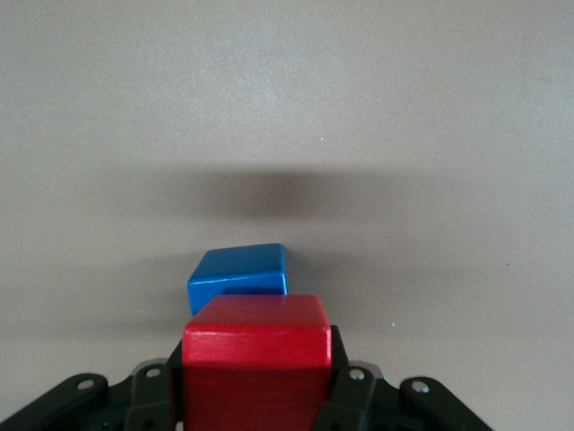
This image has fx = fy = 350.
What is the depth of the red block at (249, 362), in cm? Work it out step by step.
Physical size ≈ 5.0 cm
Edges: (183, 362), (330, 362)
Size in the image = 330 - 183 = 147 px
Distance = focal length · physical size / size in the image = 350 · 5.0 / 147 = 11.9 cm
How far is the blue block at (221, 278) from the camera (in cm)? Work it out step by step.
Physical size ≈ 5.0 cm
Edges: (187, 286), (284, 264)
Size in the image = √((284 - 187)² + (286 - 264)²) = 99 px
Distance = focal length · physical size / size in the image = 350 · 5.0 / 99 = 17.7 cm
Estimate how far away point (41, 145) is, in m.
0.200
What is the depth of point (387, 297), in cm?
22.9
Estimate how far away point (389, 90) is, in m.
0.202
